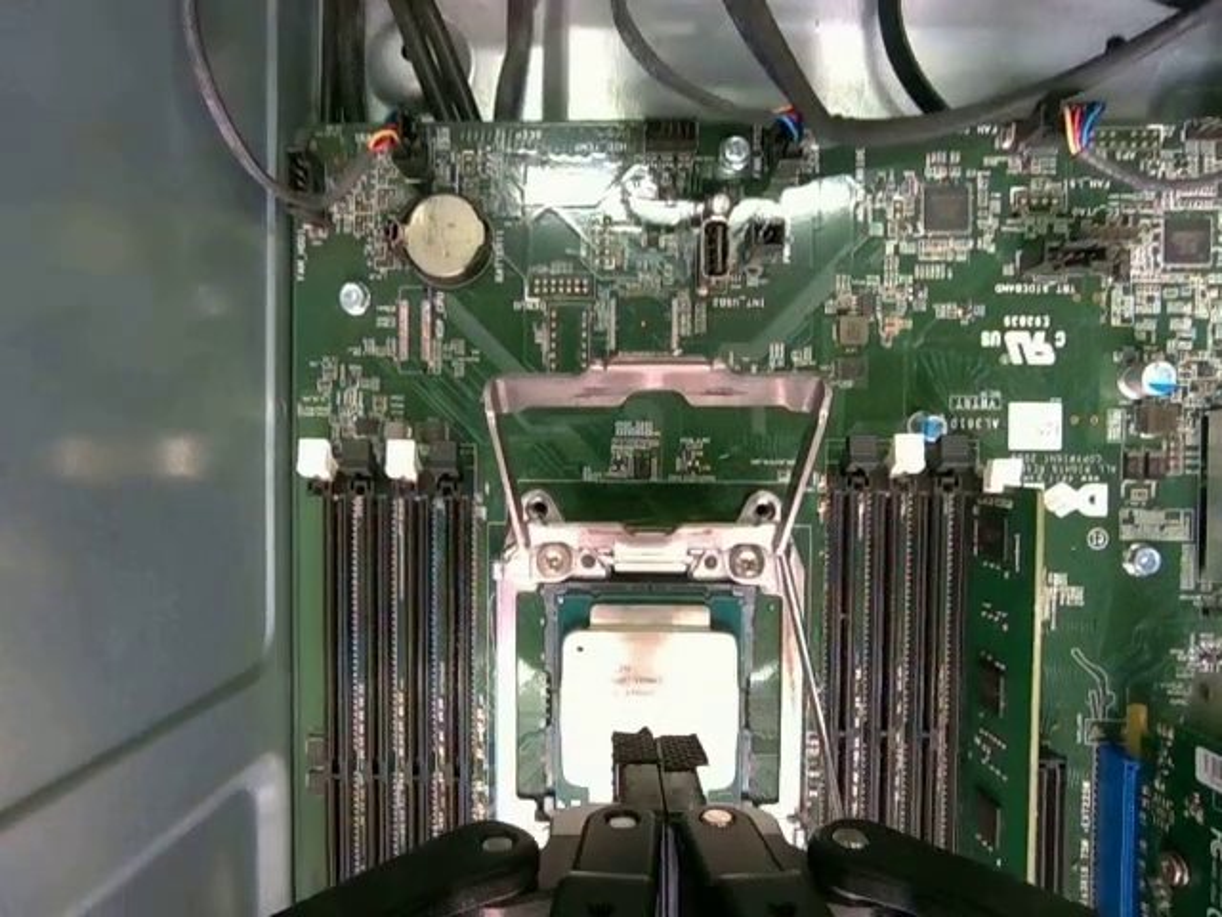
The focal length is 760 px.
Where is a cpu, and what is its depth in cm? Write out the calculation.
Position in the image: (648, 673)
Endpoints: (558, 703), (741, 703)
Apparent size = 741 − 558 = 183 px
Real size ≈ 4.4 cm
Depth = focal length × real size / apparent size = 760 × 4.4 / 183 = 18.3 cm
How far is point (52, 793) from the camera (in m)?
0.116
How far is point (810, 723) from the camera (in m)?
0.186
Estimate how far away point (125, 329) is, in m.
0.132
